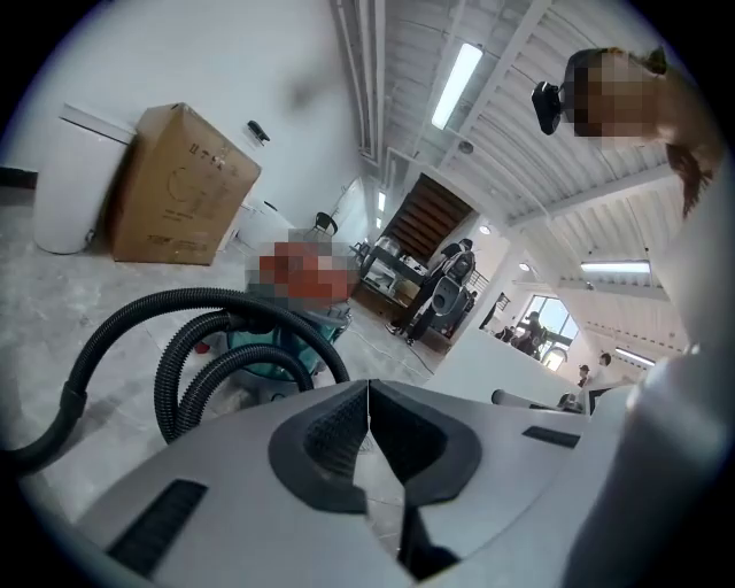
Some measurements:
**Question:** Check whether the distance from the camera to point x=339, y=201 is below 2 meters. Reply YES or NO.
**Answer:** NO.

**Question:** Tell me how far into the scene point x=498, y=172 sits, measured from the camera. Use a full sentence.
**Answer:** The range from the camera to point x=498, y=172 is 1.90 meters.

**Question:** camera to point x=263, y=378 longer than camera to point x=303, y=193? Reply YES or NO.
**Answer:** NO.

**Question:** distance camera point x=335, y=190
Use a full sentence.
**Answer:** From the viewpoint of this photo, point x=335, y=190 is 3.28 meters away.

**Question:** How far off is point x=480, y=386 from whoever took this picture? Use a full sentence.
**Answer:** The photo places point x=480, y=386 at a depth of 0.66 meters.

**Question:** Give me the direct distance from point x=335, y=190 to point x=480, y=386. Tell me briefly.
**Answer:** Straight-line distance, point x=335, y=190 to point x=480, y=386: 3.92 meters.

